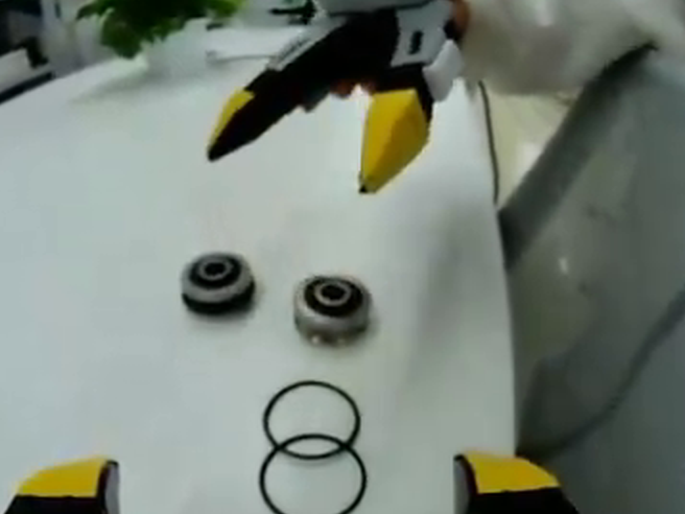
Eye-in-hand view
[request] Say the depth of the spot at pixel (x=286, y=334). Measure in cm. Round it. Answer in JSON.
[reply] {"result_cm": 22}
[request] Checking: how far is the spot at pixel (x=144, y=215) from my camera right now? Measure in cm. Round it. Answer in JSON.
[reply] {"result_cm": 31}
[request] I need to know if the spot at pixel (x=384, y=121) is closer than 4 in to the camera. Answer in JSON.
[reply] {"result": false}
